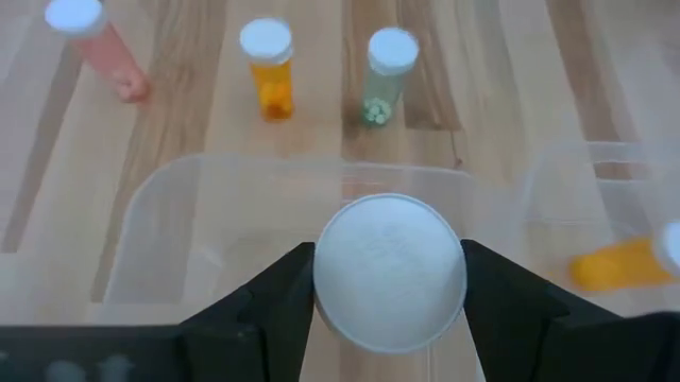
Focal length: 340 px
<question>I'm teleoperating. How do I nudge the gripper in its own frame to get to the bottle near <77, 17>? (Unit: inches)</question>
<answer>It needs 5.6 in to the left, 3.1 in up and 3.7 in forward.</answer>
<question>If we only count the gripper's forward direction, how far is the small white cap near <393, 44> from the fingertips? (Unit: inches)</question>
<answer>4.0 in ahead.</answer>
<question>With depth held fixed, what translation aligns the gripper with the small white cap near <393, 44>? (Unit: inches)</question>
<answer>I'd say 0.7 in to the right and 2.6 in up.</answer>
